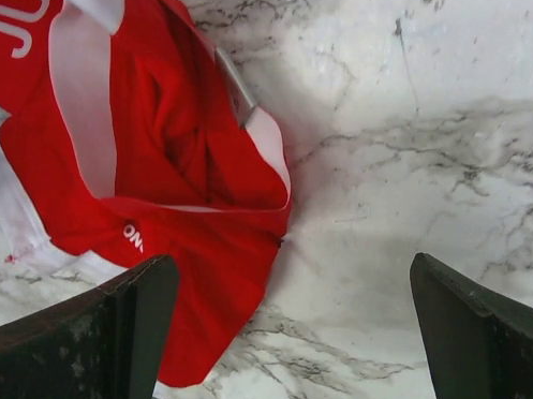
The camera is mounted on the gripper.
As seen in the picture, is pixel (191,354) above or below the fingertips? below
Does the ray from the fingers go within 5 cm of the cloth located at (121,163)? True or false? false
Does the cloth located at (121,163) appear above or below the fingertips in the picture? above
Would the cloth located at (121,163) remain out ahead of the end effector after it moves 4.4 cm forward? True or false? true
